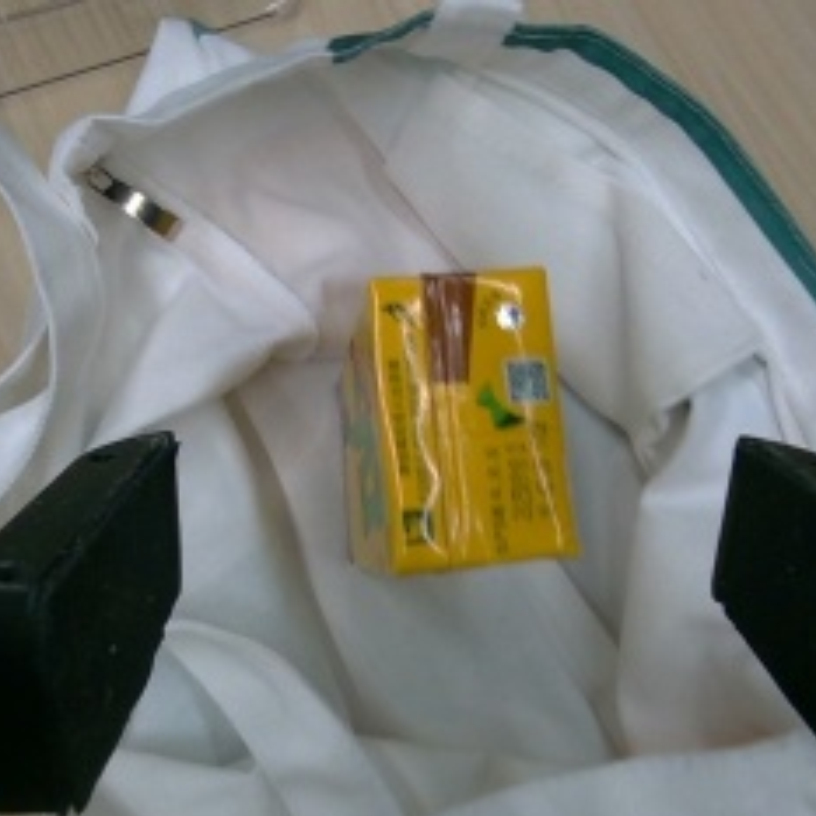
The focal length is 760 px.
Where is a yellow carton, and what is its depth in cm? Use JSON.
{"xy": [460, 422], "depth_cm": 16.0}
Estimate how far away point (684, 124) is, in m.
0.238
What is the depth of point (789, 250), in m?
0.232
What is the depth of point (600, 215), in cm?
25.6
